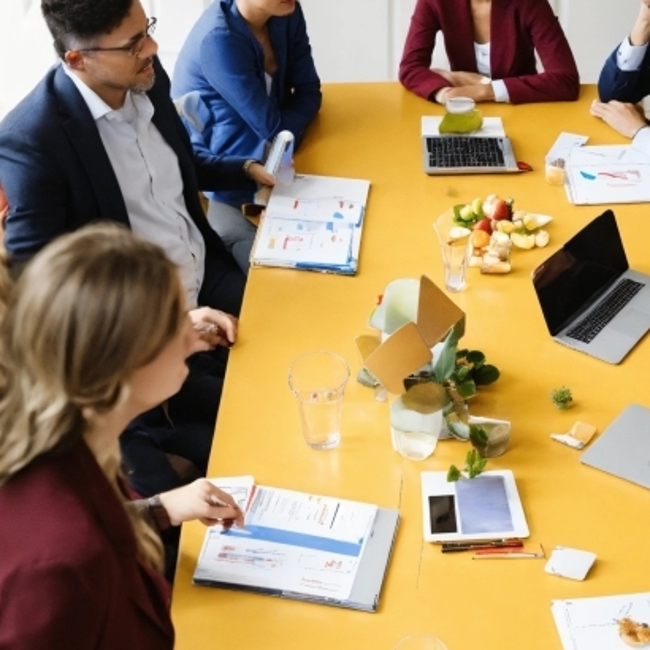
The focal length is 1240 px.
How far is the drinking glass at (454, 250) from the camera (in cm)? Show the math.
Opposite edges: (448, 209), (463, 290)
Actual span ≈ 18.8 cm
Apparent span = sqrt((463 - 448)^2 + (290 - 209)^2) = 82 px
Distance from the camera = focal length * actual span / apparent span = 1240 * 18.8 / 82 = 284.3 cm
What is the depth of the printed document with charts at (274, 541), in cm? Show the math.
Opposite edges: (207, 530), (359, 564)
Actual span ≈ 25.9 cm
Apparent span = sqrt((359 - 207)^2 + (564 - 530)^2) = 156 px
Distance from the camera = focal length * actual span / apparent span = 1240 * 25.9 / 156 = 205.9 cm
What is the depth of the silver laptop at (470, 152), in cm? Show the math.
Opposite edges: (423, 155), (513, 153)
Actual span ≈ 25.1 cm
Apparent span = sqrt((513 - 423)^2 + (155 - 153)^2) = 90 px
Distance from the camera = focal length * actual span / apparent span = 1240 * 25.1 / 90 = 345.8 cm
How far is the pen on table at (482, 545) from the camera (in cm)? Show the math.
Opposite edges: (441, 549), (523, 544)
Actual span ≈ 13.8 cm
Apparent span = sqrt((523 - 441)^2 + (549 - 544)^2) = 82 px
Distance from the camera = focal length * actual span / apparent span = 1240 * 13.8 / 82 = 208.7 cm
